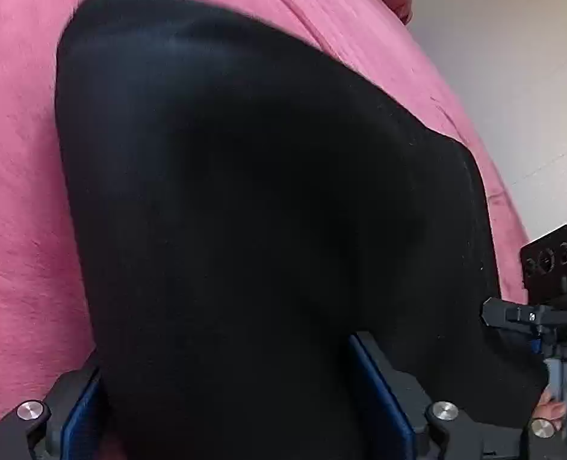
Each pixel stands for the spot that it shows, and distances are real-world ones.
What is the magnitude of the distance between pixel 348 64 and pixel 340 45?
43mm

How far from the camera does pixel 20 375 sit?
3.03 inches

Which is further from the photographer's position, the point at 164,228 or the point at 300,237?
the point at 300,237

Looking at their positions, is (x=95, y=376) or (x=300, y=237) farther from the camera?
(x=300, y=237)

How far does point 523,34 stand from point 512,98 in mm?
358

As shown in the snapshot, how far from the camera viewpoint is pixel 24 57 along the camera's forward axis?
0.113 metres

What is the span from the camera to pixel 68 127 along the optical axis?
0.097m

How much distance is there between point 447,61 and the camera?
1687 mm

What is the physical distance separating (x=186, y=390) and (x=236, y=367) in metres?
0.015

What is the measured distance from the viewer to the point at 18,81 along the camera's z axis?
0.109 metres

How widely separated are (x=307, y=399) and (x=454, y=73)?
6.580ft

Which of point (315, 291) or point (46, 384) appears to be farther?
point (315, 291)

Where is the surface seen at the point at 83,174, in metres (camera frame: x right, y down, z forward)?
(-0.056, -0.016, 0.093)

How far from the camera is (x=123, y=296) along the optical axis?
0.086 metres

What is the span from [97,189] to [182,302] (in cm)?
3.8

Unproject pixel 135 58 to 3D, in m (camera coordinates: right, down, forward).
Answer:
(-0.048, -0.059, 0.108)

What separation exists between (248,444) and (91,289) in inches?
2.38

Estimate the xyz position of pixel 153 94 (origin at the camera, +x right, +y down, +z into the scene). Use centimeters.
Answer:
(-4.0, -4.3, 10.6)

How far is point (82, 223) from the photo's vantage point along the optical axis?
0.296 feet

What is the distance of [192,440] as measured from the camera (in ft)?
0.273

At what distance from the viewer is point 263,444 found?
93mm
